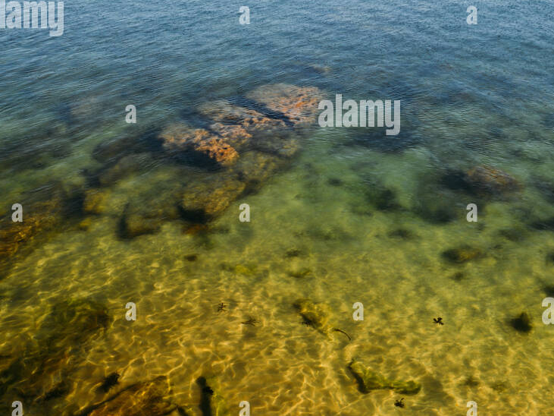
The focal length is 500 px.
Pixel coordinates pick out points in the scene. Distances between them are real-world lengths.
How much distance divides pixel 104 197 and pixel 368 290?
12.7m

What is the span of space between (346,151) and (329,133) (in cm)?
218

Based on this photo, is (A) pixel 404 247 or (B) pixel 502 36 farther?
(B) pixel 502 36

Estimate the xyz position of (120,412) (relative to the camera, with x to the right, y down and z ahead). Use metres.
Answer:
(-3.99, 5.29, 14.85)

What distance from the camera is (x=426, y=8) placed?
148 feet

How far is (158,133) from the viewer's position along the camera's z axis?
28.3 meters

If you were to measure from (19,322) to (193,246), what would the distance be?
19.5ft

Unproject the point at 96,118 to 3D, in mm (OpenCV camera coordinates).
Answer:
(-10153, -5269, 30549)

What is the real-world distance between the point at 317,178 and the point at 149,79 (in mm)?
16381

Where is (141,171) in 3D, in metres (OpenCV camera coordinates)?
(-6.35, -1.86, 25.48)

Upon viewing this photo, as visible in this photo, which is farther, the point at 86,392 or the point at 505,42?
the point at 505,42

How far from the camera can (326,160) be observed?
2558 cm

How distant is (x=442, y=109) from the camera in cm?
2900

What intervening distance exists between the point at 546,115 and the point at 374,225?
1458 centimetres

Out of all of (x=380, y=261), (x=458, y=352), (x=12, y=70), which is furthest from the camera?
(x=12, y=70)

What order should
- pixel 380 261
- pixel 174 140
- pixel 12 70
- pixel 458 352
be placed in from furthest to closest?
pixel 12 70
pixel 174 140
pixel 380 261
pixel 458 352

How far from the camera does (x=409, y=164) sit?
24.6 meters

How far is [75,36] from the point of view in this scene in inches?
1658

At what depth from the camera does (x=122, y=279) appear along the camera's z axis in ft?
63.8

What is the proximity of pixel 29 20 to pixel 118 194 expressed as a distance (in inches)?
1183

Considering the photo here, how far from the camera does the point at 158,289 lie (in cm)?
1891

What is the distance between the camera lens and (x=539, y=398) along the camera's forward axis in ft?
45.2

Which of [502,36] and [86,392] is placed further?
[502,36]
